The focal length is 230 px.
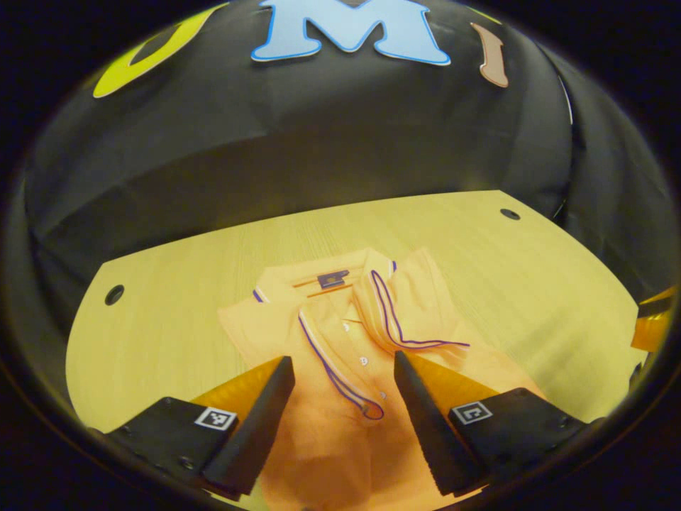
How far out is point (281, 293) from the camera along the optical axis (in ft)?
0.866

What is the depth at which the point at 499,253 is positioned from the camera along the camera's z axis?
1.006ft

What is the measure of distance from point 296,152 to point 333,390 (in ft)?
1.352

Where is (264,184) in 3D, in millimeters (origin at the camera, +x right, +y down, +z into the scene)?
(-142, -152, 393)

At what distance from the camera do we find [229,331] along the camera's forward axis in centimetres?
22.7

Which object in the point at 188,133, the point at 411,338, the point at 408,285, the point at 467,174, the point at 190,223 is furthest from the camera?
the point at 467,174

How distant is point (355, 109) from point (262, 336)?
0.445m

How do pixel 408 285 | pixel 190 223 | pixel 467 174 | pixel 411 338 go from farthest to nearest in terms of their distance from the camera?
pixel 467 174 > pixel 190 223 > pixel 408 285 > pixel 411 338

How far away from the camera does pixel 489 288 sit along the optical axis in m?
0.248

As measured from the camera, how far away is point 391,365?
0.181m

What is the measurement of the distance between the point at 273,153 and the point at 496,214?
485 millimetres

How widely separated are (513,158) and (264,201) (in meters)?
0.711

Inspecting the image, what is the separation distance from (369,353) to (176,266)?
0.351 m

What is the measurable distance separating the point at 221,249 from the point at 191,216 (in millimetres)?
124

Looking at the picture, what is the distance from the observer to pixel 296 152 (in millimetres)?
373

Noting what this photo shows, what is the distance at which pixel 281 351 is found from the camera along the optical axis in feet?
0.667

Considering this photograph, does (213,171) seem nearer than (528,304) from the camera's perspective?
No

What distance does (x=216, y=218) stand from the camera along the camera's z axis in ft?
1.318

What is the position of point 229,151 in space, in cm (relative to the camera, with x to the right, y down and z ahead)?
(-19.9, -21.3, 33.3)

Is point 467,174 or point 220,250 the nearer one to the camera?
point 220,250

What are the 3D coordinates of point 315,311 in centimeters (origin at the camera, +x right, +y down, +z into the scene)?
(-2.8, 6.9, 24.0)

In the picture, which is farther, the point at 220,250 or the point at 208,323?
the point at 220,250

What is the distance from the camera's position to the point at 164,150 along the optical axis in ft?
0.936
